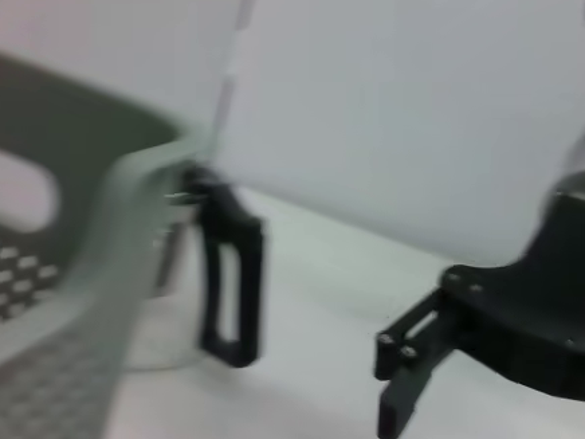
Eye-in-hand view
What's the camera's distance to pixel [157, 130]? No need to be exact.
0.28m
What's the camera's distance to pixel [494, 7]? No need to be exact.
0.80m
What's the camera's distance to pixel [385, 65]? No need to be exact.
0.84m
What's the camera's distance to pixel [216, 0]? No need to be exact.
0.82m
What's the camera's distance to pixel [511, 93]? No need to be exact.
0.82m
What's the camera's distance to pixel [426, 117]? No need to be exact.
0.84m
